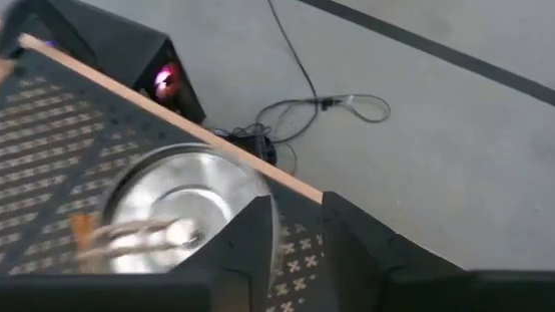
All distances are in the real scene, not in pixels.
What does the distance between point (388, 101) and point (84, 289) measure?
55.71 inches

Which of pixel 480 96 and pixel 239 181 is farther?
pixel 480 96

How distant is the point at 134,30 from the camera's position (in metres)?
0.87

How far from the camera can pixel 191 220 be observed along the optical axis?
12.6 centimetres

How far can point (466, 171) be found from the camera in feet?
4.11

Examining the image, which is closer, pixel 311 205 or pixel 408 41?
pixel 311 205

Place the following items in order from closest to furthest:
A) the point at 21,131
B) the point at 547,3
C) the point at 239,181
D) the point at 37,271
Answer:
the point at 239,181, the point at 37,271, the point at 21,131, the point at 547,3

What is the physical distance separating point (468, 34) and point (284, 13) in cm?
82.2

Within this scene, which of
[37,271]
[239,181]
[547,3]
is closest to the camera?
[239,181]

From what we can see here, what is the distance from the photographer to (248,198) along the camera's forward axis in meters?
0.13

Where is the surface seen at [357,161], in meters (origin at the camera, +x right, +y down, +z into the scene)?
(0.308, 0.019, 1.272)

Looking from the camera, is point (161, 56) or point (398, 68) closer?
point (161, 56)

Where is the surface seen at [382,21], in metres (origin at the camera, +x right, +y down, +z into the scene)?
(0.473, -0.607, 1.466)

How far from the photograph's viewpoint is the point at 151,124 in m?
0.24

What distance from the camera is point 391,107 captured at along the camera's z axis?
1.34 metres

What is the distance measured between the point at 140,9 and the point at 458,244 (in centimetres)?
168.0

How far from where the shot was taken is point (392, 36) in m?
1.44

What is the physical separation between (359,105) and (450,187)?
463 millimetres

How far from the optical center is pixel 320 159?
1274 mm

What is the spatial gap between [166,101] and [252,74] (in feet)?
1.61

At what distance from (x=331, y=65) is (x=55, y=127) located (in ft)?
4.20

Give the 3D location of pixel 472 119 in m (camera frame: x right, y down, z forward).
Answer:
(0.782, -0.145, 1.316)

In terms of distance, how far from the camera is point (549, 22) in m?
1.44
